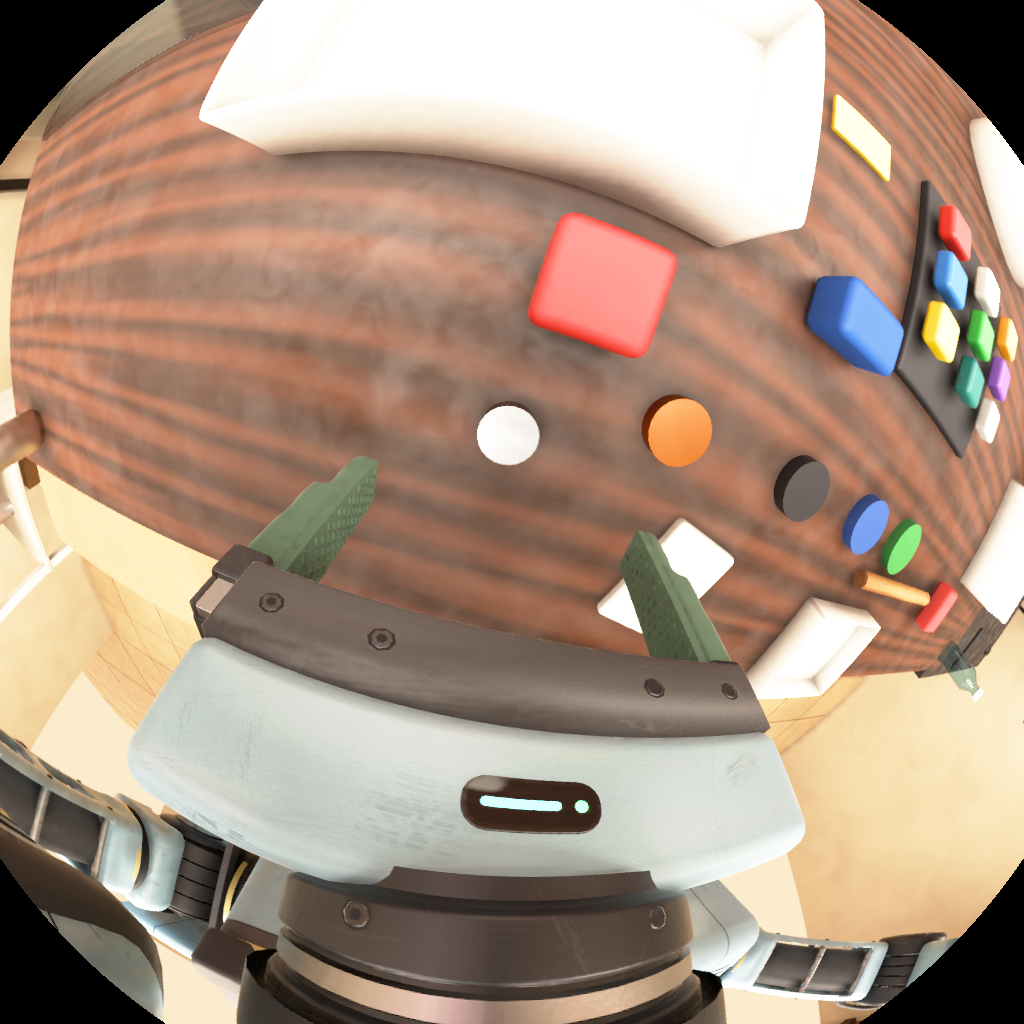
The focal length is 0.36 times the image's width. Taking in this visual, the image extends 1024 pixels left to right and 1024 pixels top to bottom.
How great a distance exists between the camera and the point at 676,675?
6.6cm

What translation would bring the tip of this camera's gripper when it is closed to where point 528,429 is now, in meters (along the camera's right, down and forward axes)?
(0.012, -0.049, 0.058)

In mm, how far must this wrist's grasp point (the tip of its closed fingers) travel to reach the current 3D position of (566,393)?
101

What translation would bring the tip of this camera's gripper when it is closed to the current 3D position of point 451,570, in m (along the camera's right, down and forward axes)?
(-0.044, 0.043, 0.125)

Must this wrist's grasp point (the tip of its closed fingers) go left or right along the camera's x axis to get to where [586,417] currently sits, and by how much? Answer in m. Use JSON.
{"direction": "right", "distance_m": 0.048}

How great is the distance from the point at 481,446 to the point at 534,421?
3.4 cm

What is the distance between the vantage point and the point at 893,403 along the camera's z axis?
0.19 metres

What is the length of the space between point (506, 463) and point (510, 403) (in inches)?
1.41

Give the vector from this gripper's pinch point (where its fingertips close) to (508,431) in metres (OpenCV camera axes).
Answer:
(0.000, -0.048, 0.059)

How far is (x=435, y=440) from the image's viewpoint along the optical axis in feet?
0.75

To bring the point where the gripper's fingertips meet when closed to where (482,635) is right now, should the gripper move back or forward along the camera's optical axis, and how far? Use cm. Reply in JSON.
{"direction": "back", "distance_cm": 8.9}

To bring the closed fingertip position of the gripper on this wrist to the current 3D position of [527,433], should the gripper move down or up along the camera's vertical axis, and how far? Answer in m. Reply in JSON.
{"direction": "up", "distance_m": 0.047}

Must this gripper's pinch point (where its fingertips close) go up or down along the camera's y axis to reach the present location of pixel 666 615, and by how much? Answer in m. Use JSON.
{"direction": "down", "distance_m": 0.033}

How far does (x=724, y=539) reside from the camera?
0.26 meters

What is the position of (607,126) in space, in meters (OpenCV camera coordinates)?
(0.036, -0.145, 0.083)

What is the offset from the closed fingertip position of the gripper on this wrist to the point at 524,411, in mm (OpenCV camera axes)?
(9, -58, 53)

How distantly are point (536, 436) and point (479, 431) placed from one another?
0.109 ft

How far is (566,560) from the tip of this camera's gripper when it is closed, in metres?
0.13

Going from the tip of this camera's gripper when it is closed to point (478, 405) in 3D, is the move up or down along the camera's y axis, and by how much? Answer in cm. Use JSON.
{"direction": "up", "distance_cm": 6.6}

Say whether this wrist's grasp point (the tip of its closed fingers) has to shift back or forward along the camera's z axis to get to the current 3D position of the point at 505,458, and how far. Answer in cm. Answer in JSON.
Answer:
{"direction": "forward", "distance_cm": 6.7}
